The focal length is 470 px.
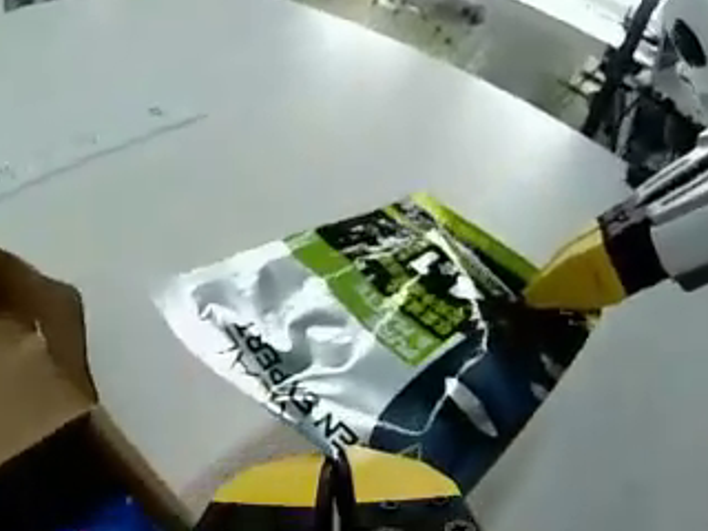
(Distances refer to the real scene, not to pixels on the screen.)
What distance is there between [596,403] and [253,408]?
223mm

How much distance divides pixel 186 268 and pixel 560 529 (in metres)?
0.277

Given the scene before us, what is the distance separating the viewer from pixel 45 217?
11.43 inches

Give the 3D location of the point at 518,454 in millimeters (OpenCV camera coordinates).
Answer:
(96, 109, 245)

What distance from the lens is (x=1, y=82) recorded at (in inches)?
16.32

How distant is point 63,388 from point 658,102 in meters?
0.797

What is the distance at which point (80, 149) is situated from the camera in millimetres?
354

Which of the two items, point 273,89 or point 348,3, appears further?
point 348,3

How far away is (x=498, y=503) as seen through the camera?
221mm

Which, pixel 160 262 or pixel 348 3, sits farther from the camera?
pixel 348 3

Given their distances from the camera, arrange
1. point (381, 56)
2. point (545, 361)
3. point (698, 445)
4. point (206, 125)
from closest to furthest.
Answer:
point (545, 361) < point (698, 445) < point (206, 125) < point (381, 56)

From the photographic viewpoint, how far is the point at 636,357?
1.046ft

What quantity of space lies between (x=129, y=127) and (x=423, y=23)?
4028 millimetres

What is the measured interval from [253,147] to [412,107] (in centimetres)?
22.3

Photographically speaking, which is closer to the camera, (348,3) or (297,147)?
(297,147)

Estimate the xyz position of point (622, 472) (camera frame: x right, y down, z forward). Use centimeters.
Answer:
(17.4, 13.3, 24.4)

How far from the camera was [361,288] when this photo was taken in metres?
0.178

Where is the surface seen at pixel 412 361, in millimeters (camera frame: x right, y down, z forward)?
(20, 33, 160)

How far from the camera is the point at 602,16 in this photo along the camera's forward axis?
8.314ft

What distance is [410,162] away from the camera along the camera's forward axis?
0.441 meters

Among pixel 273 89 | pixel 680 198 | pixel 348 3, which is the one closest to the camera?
pixel 680 198

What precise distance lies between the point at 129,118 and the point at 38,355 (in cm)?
31.2

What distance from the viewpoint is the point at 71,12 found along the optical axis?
2.020ft
